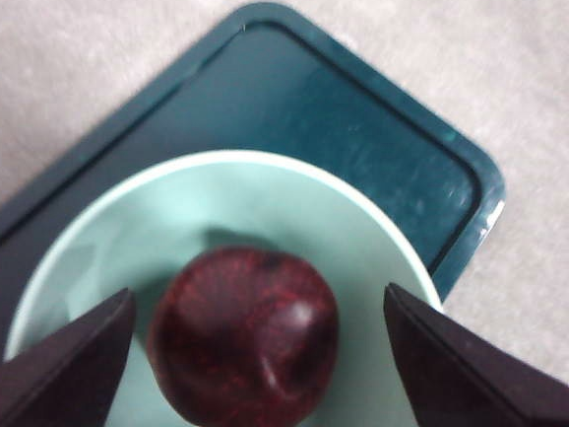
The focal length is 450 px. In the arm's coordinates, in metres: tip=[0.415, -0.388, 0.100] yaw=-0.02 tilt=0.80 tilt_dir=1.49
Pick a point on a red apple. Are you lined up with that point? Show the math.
Red apple: at (241, 343)
Going straight down, the gripper lands at: (262, 305)
Offset right in the image ≈ -0.006 m
Offset up in the image ≈ -0.010 m
Image right, in the arm's axes = (cos(yaw), sin(yaw)) = (cos(-0.02), sin(-0.02)) = (1.000, -0.020)
Image up, in the arm's axes = (-sin(yaw), cos(yaw)) = (0.020, 1.000)
Move = offset right × image right + offset up × image up = -0.006 × (1.000, -0.020) + (-0.010) × (0.020, 1.000) = (-0.006, -0.010) m
Target = tip + move = (0.415, -0.388) + (-0.006, -0.010) = (0.409, -0.398) m
Distance to move = √((-0.006)² + (-0.010)²) = 0.012 m
Lined up (within 0.02 m)? 0.012 < 0.02, so yes
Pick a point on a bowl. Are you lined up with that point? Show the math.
Bowl: at (198, 202)
Going straight down, the gripper lands at: (262, 305)
Offset right in the image ≈ -0.022 m
Offset up in the image ≈ 0.041 m
Image right, in the arm's axes = (cos(yaw), sin(yaw)) = (cos(-0.02), sin(-0.02)) = (1.000, -0.020)
Image up, in the arm's axes = (-sin(yaw), cos(yaw)) = (0.020, 1.000)
Move = offset right × image right + offset up × image up = -0.022 × (1.000, -0.020) + 0.041 × (0.020, 1.000) = (-0.021, 0.041) m
Target = tip + move = (0.415, -0.388) + (-0.021, 0.041) = (0.394, -0.347) m
Distance to move = √((-0.021)² + 0.041²) = 0.046 m
Lined up (within 0.02 m)? 0.046 ≥ 0.02, so no
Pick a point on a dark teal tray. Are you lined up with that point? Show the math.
Dark teal tray: at (268, 82)
Going straight down, the gripper lands at: (262, 305)
Offset right in the image ≈ 0.007 m
Offset up in the image ≈ 0.118 m
Image right, in the arm's axes = (cos(yaw), sin(yaw)) = (cos(-0.02), sin(-0.02)) = (1.000, -0.020)
Image up, in the arm's axes = (-sin(yaw), cos(yaw)) = (0.020, 1.000)
Move = offset right × image right + offset up × image up = 0.007 × (1.000, -0.020) + 0.118 × (0.020, 1.000) = (0.009, 0.118) m
Target = tip + move = (0.415, -0.388) + (0.009, 0.118) = (0.424, -0.270) m
Distance to move = √(0.009² + 0.118²) = 0.118 m
Lined up (within 0.02 m)? 0.118 ≥ 0.02, so no
